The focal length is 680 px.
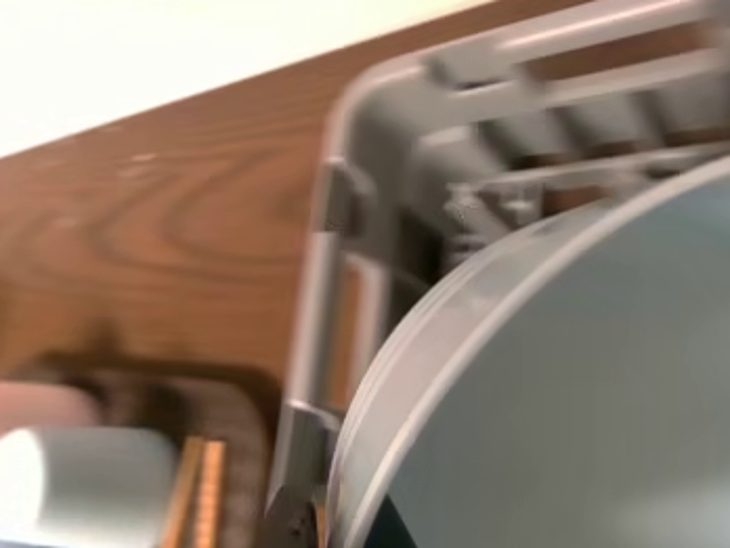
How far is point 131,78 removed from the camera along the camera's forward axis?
50.1 centimetres

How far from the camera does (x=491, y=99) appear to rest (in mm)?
265

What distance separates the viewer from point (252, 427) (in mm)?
372

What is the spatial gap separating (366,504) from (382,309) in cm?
20.0

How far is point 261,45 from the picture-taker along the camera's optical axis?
443 mm

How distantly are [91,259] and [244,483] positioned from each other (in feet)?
0.82

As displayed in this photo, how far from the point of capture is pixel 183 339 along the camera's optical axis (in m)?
0.43

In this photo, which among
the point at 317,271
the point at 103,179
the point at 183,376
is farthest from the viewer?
the point at 103,179

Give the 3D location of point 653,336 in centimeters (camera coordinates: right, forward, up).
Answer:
(5.7, 13.6, -1.2)

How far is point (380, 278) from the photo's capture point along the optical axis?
0.28m

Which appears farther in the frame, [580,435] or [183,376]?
[183,376]

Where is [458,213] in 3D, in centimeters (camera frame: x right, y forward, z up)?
(4.3, 31.6, 2.8)

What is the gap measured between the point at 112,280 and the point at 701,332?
44.0 cm

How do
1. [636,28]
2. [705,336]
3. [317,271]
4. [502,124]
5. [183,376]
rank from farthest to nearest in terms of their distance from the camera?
[183,376] > [502,124] > [317,271] > [636,28] > [705,336]

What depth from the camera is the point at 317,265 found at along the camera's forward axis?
0.25 meters

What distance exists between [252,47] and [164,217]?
0.14 m

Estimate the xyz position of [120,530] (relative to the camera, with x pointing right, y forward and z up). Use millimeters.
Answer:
(-134, 364, -141)

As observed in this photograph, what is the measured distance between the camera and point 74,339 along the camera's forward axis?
1.643 feet

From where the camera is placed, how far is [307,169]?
0.42 m

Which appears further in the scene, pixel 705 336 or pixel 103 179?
pixel 103 179

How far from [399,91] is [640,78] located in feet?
0.28

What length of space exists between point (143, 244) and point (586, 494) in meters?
0.41

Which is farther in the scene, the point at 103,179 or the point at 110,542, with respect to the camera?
the point at 103,179
